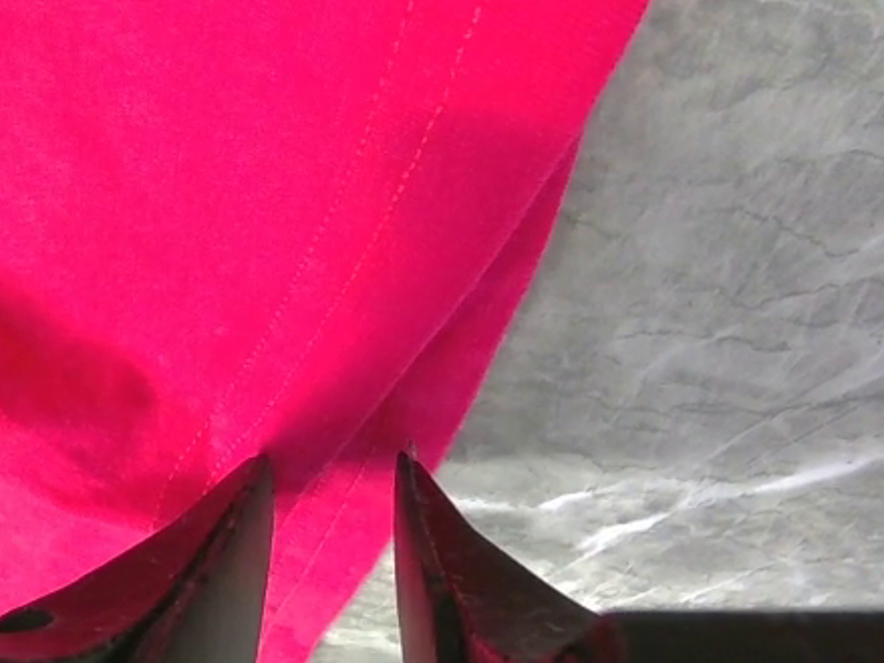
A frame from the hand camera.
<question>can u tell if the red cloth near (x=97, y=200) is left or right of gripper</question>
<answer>Left</answer>
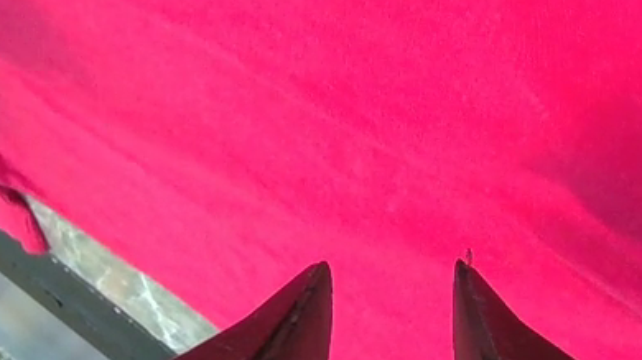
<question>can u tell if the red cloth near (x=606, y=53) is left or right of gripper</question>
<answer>Right</answer>
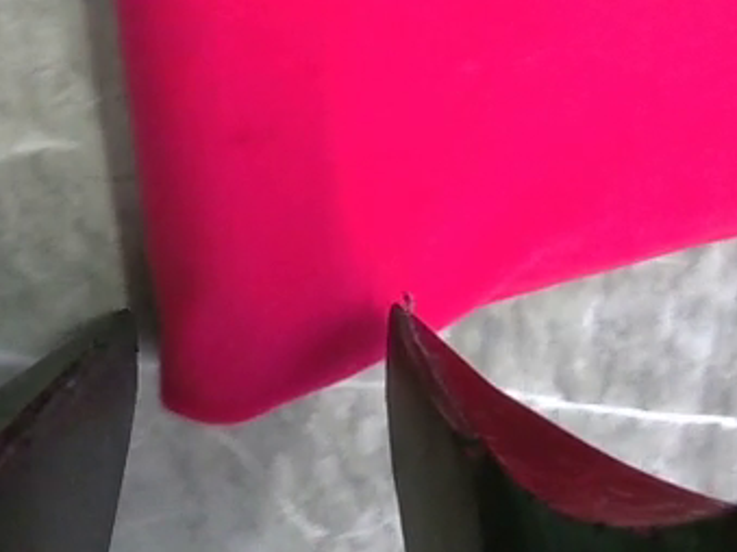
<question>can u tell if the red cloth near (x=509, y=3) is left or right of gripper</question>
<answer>Right</answer>
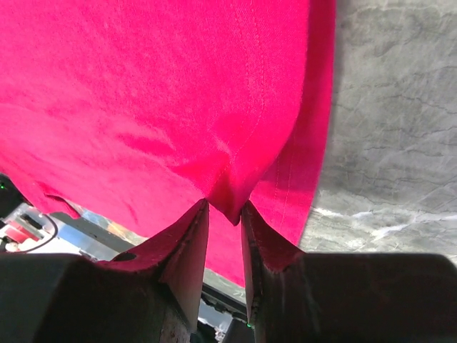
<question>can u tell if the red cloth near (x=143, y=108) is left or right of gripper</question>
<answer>Left</answer>
